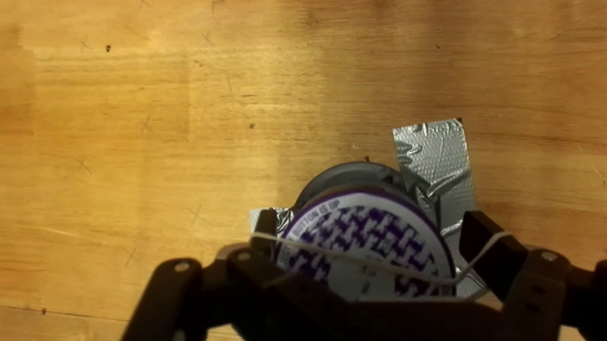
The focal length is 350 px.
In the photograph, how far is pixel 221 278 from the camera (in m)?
0.110

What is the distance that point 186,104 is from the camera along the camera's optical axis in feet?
0.926

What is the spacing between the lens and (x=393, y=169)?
0.839ft

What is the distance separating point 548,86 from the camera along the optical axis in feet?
0.794

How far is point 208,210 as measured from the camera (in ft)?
0.911

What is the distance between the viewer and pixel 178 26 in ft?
0.934

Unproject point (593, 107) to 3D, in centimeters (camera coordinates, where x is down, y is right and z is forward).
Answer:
(-4.5, 19.6, 23.7)

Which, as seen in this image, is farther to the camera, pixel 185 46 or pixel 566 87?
pixel 185 46

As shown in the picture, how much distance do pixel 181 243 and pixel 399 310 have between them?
9.03 inches

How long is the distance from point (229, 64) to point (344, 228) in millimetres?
198

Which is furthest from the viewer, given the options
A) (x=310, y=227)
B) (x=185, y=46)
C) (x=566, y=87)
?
(x=185, y=46)

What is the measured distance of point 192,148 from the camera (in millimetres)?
281

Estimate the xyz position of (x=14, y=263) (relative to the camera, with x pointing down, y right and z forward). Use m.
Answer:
(0.079, -0.253, 0.303)

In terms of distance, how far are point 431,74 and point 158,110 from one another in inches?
8.50

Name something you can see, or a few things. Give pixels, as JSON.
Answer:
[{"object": "pale rubber band", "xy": [351, 257]}]

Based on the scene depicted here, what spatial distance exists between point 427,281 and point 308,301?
0.059 meters

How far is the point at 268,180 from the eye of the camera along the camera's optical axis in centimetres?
27.1

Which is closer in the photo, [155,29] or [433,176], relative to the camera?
[433,176]
